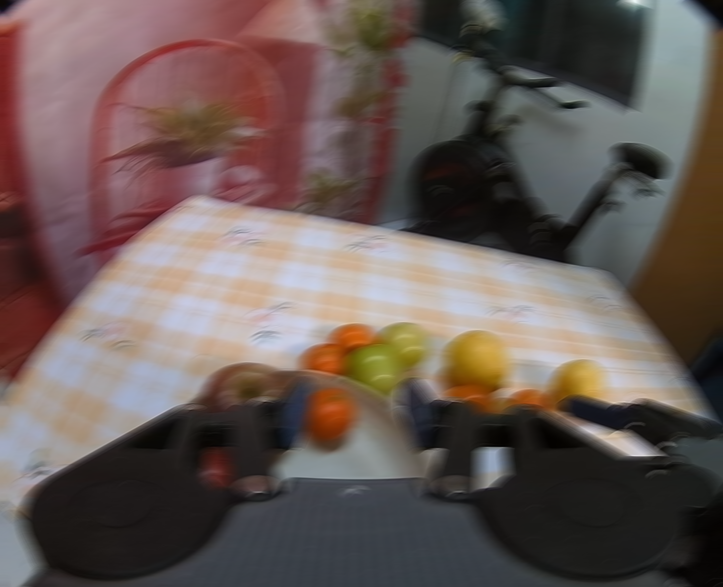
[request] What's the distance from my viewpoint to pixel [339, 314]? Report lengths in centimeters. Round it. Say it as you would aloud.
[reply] thirty-seven centimetres
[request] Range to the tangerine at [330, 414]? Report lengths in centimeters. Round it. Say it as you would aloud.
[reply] twenty-three centimetres
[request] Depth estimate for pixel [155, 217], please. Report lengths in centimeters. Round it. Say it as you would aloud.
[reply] fifty-six centimetres
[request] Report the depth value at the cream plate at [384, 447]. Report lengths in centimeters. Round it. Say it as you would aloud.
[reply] twenty-four centimetres
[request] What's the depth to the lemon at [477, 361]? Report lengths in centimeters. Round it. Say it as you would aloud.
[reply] twenty-eight centimetres
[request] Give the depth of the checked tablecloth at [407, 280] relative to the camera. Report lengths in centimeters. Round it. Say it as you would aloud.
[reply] forty-five centimetres
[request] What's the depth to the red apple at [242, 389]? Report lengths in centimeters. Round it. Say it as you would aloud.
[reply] twenty-one centimetres
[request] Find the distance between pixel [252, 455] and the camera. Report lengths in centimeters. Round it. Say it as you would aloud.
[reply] seven centimetres
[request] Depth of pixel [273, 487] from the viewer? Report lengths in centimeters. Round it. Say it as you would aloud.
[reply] six centimetres
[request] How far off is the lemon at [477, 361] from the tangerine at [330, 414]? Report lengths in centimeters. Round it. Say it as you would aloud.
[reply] fourteen centimetres
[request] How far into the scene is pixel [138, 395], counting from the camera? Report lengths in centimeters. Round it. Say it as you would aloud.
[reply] twenty-four centimetres
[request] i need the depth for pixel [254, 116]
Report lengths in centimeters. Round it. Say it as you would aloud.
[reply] sixty-two centimetres
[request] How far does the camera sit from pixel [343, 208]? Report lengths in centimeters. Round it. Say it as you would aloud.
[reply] one hundred two centimetres
